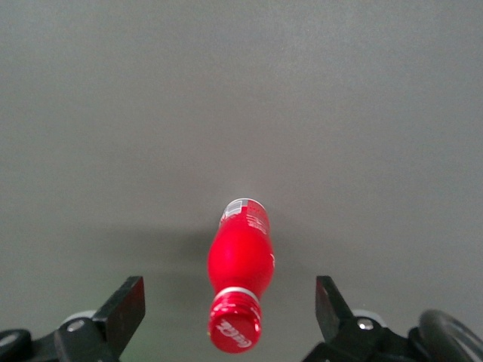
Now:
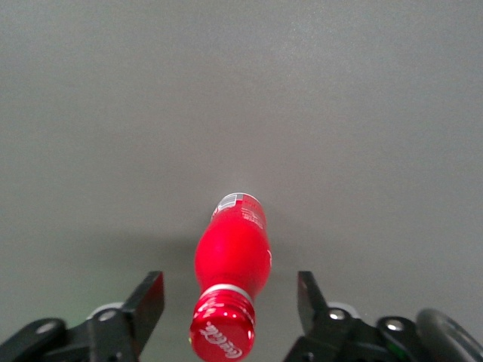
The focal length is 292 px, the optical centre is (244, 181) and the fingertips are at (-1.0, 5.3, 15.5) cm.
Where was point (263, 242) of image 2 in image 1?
[267, 247]
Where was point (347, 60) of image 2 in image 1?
[340, 73]
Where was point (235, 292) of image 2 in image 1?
[243, 294]
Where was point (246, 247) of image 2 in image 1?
[251, 253]
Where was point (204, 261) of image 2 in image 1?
[216, 266]
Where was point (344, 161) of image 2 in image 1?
[340, 166]
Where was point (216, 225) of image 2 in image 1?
[224, 232]
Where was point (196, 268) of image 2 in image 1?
[209, 272]
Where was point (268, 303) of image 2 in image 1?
[271, 297]
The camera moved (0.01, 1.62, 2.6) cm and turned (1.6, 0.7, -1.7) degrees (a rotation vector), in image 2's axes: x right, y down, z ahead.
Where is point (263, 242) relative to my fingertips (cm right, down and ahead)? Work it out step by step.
Same point in image 1: (267, 247)
Lens distortion: small
With the camera's turn undone = (267, 247) rotated by (-1.6, -0.7, 1.7) degrees = (261, 256)
Shift in y = 256 − 242 = 14 px
Pixels from centre = 256 − 181 = 75 px
Depth = (focal length × move down − pixels from centre × move ahead) / shift = (292 × 1.62 − 75 × 2.6) / 14 = (473.04 − 195) / 14 = 278.04 / 14 = 19.9 cm
Right of the camera = (x − centre x) × depth / focal length = (263 − 244) × 19.9 / 292 = 1.3 cm
Down from the camera = (y − centre y) × depth / focal length = (242 − 181) × 19.9 / 292 = 4.2 cm
Offset = (right, down, depth) − fingertips = (1.3, 4.2, 19.9) − (-1.0, 5.3, 15.5) = (2.3, -1.1, 4.4) cm
If I closed now, would that point be between the fingertips? no
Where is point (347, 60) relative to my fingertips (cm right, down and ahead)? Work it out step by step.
Same point in image 1: (340, 73)
Lens distortion: small
With the camera's turn undone = (340, 73) rotated by (-1.6, -0.7, 1.7) degrees = (338, 85)
Shift in y = 85 − 60 = 25 px
Pixels from centre = 85 − 181 = -96 px
Depth = (focal length × move down − pixels from centre × move ahead) / shift = (292 × 1.62 − (-96) × 2.6) / 25 = (473.04 − (-249.6)) / 25 = 722.64 / 25 = 28.9 cm
Right of the camera ≈ 10.3 cm
Down from the camera ≈ -12.1 cm
Offset = (right, down, depth) − fingertips = (10.3, -12.1, 28.9) − (-1.0, 5.3, 15.5) = (11.3, -17.4, 13.4) cm
If I closed now, would that point be between the fingertips? no
